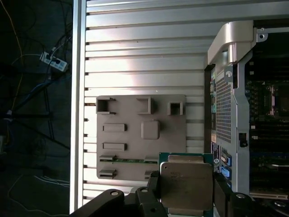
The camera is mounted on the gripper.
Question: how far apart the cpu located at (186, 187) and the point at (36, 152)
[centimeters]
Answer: 153 centimeters

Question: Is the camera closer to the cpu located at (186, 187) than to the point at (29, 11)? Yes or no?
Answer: yes

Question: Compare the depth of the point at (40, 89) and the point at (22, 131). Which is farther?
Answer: the point at (22, 131)

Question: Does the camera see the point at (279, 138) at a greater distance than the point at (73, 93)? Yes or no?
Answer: no

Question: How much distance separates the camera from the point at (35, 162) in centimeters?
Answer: 138 centimeters

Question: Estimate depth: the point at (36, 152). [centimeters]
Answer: 138 centimeters

